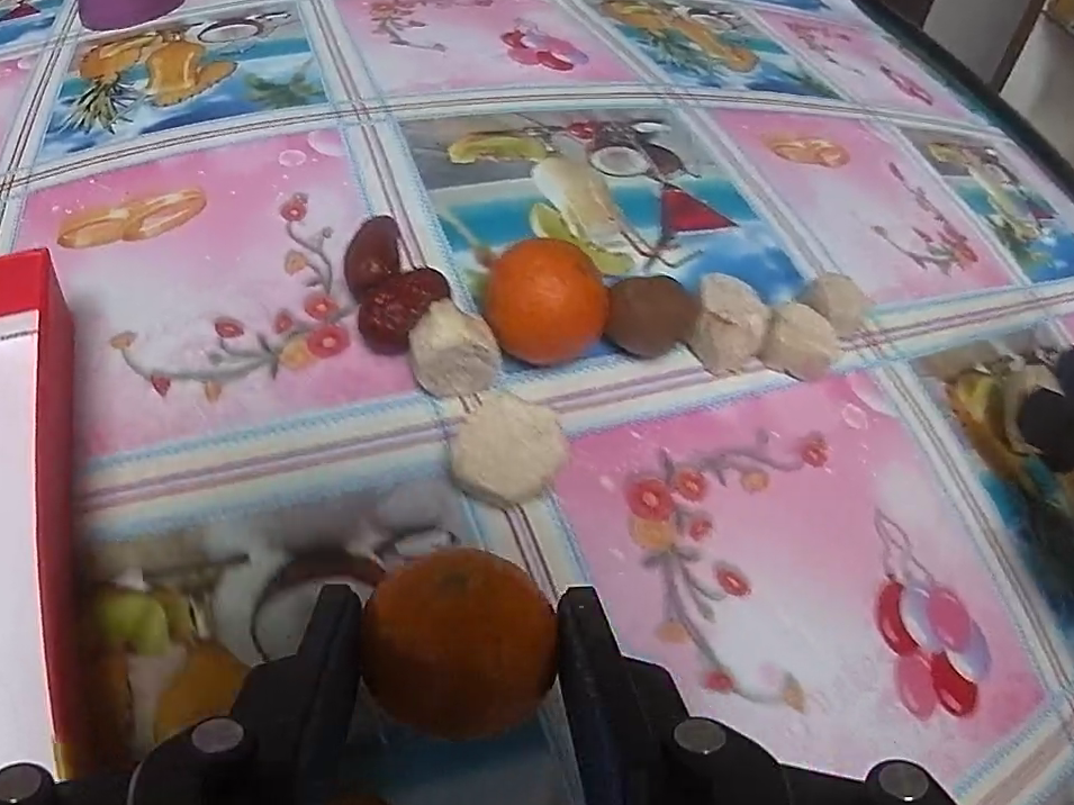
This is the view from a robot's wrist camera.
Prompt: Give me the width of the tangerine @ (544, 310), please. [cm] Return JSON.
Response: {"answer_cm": 3.2}

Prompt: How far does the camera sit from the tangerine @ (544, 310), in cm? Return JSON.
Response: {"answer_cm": 17.1}

